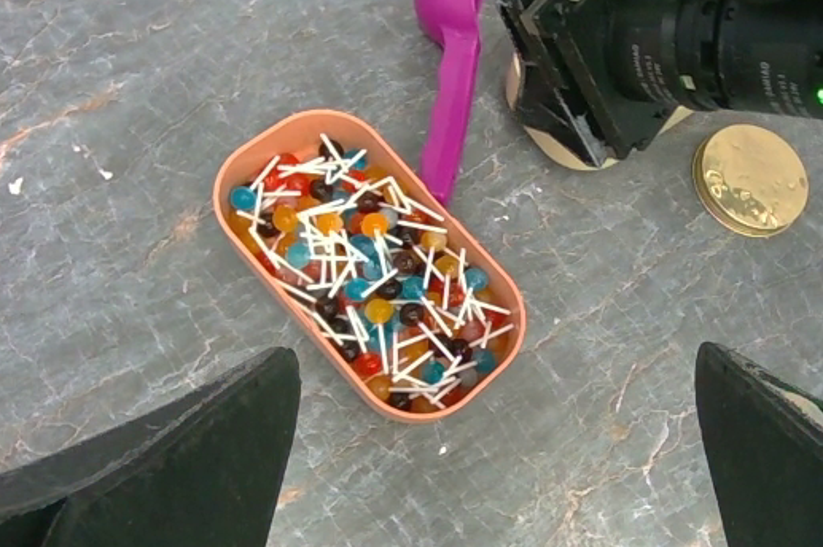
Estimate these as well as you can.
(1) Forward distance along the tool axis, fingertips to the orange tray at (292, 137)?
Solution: Around 24.0 centimeters to go.
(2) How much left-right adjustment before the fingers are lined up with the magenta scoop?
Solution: Best guess: 3.0 centimeters to the left.
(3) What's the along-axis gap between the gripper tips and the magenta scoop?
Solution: The magenta scoop is 32.8 centimeters ahead.
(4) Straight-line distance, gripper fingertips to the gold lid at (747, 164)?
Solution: Estimated at 39.0 centimeters.
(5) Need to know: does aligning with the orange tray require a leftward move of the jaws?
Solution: yes
